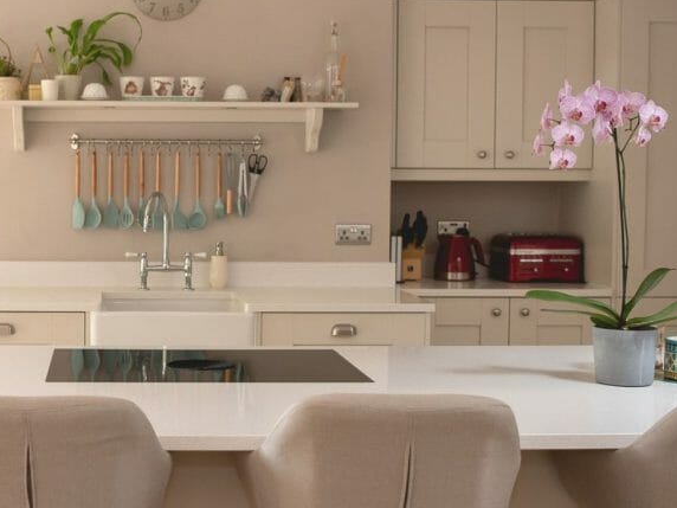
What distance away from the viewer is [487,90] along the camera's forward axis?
16.2 ft

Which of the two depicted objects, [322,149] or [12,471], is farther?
[322,149]

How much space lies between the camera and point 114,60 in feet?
15.1

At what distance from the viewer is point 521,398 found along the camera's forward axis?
2.46 metres

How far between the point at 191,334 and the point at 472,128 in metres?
1.52

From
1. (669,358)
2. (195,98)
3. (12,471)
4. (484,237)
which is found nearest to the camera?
(12,471)

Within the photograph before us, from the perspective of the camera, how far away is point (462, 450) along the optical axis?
196cm

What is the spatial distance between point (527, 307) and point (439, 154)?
0.69 m

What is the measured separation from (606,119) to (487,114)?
2.38 metres

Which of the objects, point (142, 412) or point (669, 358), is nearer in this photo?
point (142, 412)

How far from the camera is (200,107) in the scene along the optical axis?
4.55 metres

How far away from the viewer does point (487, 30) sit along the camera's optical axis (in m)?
4.93

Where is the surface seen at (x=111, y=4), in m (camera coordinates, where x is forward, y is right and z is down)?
(4.66, -0.86, -0.94)

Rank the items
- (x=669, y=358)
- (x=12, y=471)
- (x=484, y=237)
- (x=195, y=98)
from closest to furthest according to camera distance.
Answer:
(x=12, y=471) < (x=669, y=358) < (x=195, y=98) < (x=484, y=237)

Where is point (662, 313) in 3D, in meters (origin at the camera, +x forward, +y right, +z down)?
(2.77, 0.70, 0.13)

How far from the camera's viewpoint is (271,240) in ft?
15.8

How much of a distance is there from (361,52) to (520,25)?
0.65 m

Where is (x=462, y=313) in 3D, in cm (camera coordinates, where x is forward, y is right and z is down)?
(476, 46, 22)

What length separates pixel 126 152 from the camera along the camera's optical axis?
472cm

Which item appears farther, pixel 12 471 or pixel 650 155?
pixel 650 155

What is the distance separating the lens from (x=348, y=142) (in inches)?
189

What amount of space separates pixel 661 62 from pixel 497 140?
26.2 inches

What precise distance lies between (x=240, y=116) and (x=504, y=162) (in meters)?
1.06
